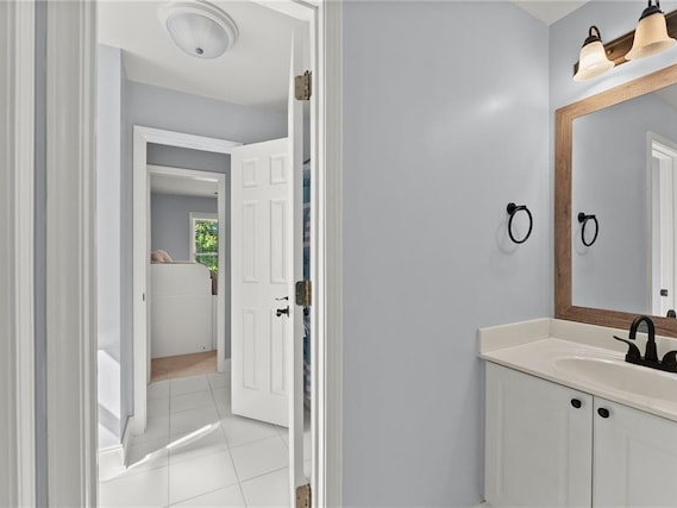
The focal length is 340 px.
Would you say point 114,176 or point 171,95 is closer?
point 114,176

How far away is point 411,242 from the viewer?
1.35 meters

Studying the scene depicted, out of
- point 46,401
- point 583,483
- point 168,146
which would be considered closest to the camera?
point 46,401

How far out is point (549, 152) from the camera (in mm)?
1790

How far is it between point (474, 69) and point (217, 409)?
2.90m

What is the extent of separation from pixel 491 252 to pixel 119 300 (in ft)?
6.93

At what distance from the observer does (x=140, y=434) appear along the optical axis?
2333 millimetres

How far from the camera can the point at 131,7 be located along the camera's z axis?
1716 mm

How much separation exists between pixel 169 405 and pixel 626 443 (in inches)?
117

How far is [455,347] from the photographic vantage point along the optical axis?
1.46m

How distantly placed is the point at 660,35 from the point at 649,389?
1.35 meters

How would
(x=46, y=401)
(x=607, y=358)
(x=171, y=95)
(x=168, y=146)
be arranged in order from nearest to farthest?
(x=46, y=401) < (x=607, y=358) < (x=171, y=95) < (x=168, y=146)

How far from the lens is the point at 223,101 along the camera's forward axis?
2777 millimetres

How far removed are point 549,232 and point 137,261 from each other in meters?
2.64

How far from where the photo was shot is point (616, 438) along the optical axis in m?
1.09

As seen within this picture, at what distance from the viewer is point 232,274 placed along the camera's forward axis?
2.66 meters

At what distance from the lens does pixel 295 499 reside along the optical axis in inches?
49.6

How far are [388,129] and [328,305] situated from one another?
27.8 inches

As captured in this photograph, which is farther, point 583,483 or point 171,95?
point 171,95

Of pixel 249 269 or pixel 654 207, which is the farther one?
pixel 249 269

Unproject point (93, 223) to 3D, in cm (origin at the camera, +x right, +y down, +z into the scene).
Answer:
(-60, -8, 82)

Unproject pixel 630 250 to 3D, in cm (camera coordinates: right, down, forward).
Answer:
(133, -2, 153)

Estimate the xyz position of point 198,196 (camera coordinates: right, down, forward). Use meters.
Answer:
(-2.55, -1.04, 6.07)
